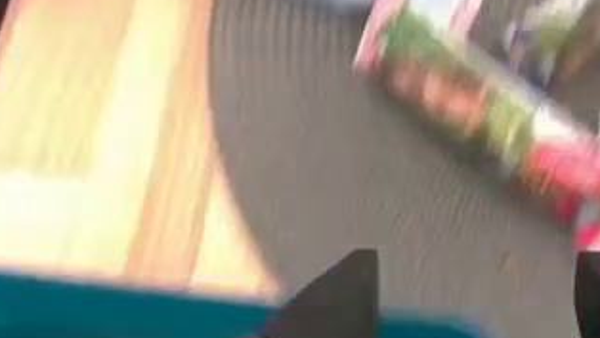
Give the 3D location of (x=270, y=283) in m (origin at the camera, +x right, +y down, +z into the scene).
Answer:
(-0.010, 0.043, 0.237)

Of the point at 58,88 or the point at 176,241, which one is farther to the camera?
the point at 58,88

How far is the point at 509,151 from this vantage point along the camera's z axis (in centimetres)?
22.3

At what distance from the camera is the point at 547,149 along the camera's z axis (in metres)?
0.220

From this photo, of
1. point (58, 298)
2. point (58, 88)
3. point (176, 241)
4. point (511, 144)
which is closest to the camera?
point (58, 298)

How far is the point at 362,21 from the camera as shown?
26.9 centimetres

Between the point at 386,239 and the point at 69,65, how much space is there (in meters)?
0.146

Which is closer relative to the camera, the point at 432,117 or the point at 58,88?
the point at 432,117

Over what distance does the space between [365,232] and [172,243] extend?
7.3cm

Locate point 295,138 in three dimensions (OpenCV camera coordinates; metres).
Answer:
(-0.001, -0.012, 0.253)

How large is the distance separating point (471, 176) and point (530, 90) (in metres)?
0.046

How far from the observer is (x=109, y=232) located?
0.248 metres

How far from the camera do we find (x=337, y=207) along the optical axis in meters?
0.243

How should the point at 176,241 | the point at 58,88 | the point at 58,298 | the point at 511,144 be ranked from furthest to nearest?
the point at 58,88
the point at 176,241
the point at 511,144
the point at 58,298

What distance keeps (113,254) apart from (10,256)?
36 millimetres

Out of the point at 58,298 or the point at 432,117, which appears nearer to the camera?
the point at 58,298

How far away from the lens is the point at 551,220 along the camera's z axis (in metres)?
0.237

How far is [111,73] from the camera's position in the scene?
269 millimetres

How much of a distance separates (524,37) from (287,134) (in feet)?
0.334

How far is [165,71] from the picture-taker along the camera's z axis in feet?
0.880

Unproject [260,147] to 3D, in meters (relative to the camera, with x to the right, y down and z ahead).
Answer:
(-0.014, -0.008, 0.253)

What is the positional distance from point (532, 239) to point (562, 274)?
0.018 meters

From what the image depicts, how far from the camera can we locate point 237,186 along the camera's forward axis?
248mm
